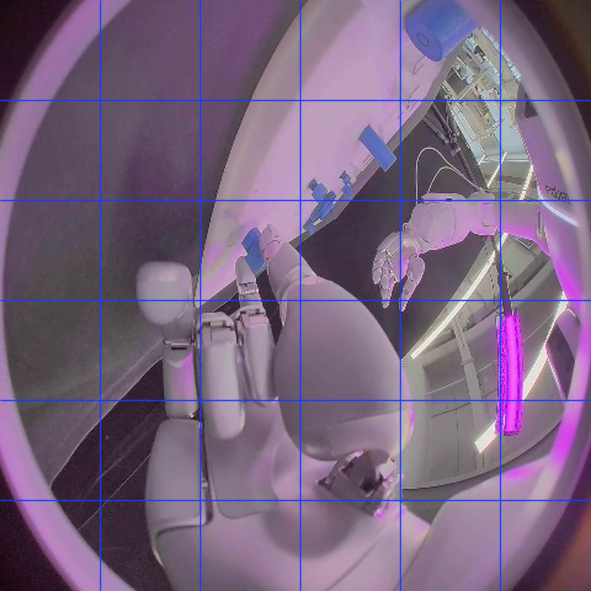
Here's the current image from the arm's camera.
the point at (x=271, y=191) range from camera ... 9 cm
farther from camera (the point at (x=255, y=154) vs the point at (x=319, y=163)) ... the point at (x=319, y=163)
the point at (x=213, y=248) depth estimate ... 11 cm
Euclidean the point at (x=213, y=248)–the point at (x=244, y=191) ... 5 cm
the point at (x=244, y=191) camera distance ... 8 cm
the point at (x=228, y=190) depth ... 8 cm
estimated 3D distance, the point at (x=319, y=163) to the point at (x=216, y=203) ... 8 cm
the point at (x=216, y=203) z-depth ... 8 cm
